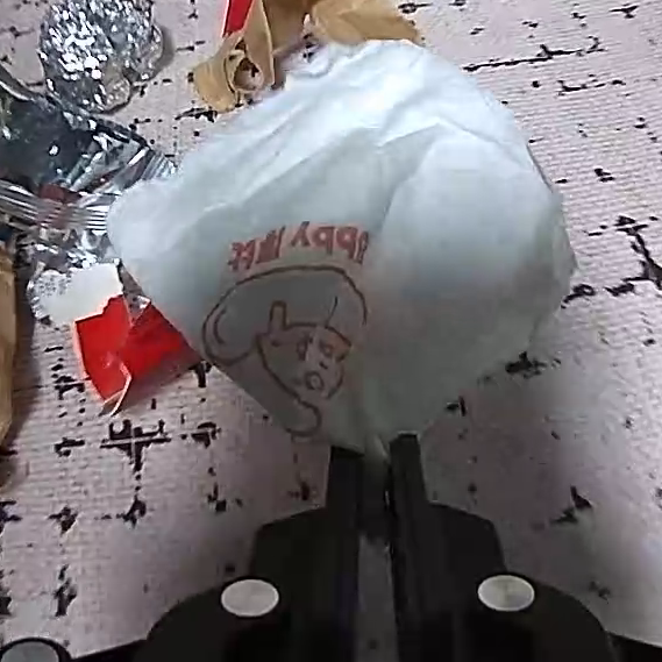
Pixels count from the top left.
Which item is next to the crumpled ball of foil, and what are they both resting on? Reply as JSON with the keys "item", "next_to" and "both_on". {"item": "shiny silver wrapper", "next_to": "crumpled foil ball", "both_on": "pale pinkish surface with dark marks"}
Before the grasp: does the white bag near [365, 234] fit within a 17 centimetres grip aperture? yes
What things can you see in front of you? I can see a crumpled white bag in my gripper, a foil ball, a silver wrapper, red and white scraps, and some brown paper-like pieces on a pale patterned surface.
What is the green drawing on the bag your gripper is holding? The drawing is reddish-brown, not green.
